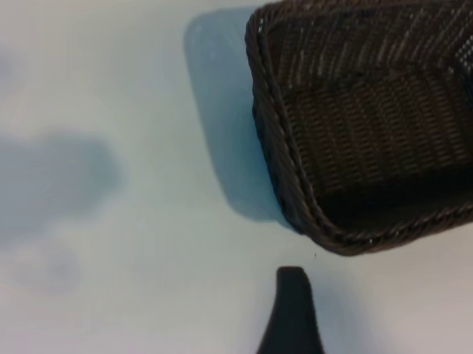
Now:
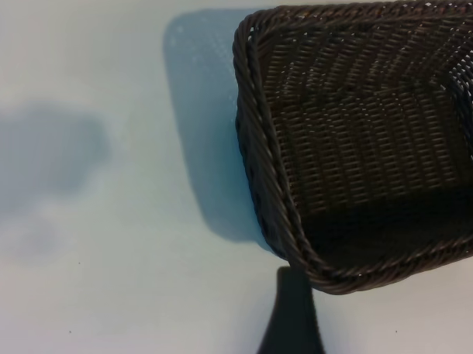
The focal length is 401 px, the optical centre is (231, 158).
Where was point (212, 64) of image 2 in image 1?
[228, 59]
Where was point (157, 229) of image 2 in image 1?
[183, 210]
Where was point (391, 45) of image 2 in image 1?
[395, 30]
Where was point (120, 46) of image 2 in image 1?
[144, 46]
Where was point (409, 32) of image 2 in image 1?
[411, 17]
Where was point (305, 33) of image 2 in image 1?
[312, 22]
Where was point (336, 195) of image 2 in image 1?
[350, 175]
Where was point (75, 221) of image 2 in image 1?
[111, 204]
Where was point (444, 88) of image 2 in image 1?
[452, 70]
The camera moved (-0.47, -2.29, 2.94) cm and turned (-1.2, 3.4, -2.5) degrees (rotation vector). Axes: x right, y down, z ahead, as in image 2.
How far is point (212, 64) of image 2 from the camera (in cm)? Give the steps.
Same point in image 1: (228, 59)
Lens distortion: small
With the camera's turn undone = (228, 59) rotated by (1.2, -3.4, 2.5) degrees = (209, 49)
Disparity in y = 49 − 64 = -15 px
Pixels from centre = 49 − 158 = -109 px
Depth = (focal length × move down − pixels from centre × move ahead) ÷ disparity = (401 × (-2.29) − (-109) × 2.94) ÷ (-15) = (-918.29 − (-320.46)) ÷ (-15) = -597.83 ÷ (-15) = 39.9 cm
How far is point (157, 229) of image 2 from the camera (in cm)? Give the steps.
Same point in image 1: (183, 210)
Lens distortion: small
With the camera's turn undone = (183, 210) rotated by (1.2, -3.4, 2.5) degrees = (157, 199)
Disparity in y = 199 − 229 = -30 px
Pixels from centre = 199 − 158 = 41 px
Depth = (focal length × move down − pixels from centre × move ahead) ÷ disparity = (401 × (-2.29) − 41 × 2.94) ÷ (-30) = (-918.29 − 120.54) ÷ (-30) = -1038.83 ÷ (-30) = 34.6 cm
